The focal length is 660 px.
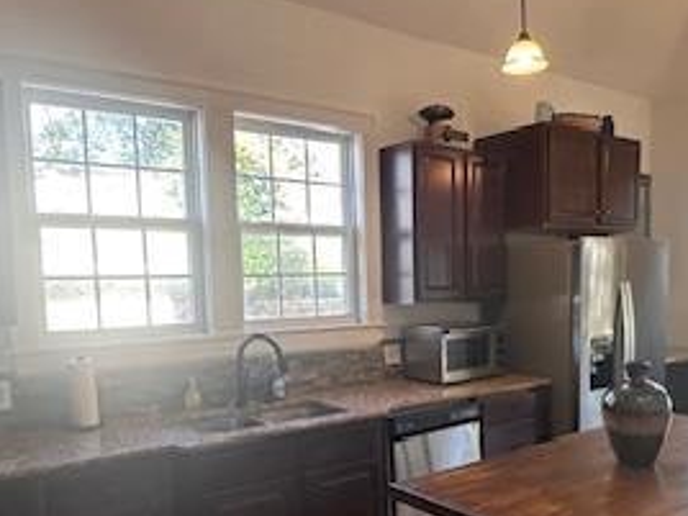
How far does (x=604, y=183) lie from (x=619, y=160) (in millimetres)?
258

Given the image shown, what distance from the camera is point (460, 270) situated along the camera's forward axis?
13.1 ft

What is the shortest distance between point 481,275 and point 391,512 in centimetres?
163

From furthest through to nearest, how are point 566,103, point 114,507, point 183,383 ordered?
point 566,103 → point 183,383 → point 114,507

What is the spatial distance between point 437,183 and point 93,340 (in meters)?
2.06

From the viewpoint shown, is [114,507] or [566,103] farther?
[566,103]

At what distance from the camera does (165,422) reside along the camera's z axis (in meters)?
2.99

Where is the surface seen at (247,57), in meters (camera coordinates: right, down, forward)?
(-0.47, -1.00, 3.63)

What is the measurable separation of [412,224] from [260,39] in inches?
49.6

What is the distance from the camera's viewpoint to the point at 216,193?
3.51m

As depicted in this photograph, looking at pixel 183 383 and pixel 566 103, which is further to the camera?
pixel 566 103

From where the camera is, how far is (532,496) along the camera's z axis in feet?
5.60

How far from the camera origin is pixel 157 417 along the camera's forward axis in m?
3.09

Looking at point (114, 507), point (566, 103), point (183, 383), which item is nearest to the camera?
point (114, 507)

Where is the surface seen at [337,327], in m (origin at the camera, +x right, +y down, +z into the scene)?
(-0.02, 0.42, 3.85)

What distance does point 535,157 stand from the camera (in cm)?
414

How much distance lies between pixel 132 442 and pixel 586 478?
169 centimetres

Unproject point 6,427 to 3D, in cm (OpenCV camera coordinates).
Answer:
(-138, 72, 283)

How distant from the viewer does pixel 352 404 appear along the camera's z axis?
128 inches

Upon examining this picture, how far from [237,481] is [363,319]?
151 cm

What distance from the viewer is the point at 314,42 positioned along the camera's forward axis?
12.7ft

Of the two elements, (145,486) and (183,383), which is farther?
(183,383)

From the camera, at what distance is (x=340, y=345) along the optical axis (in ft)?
12.6
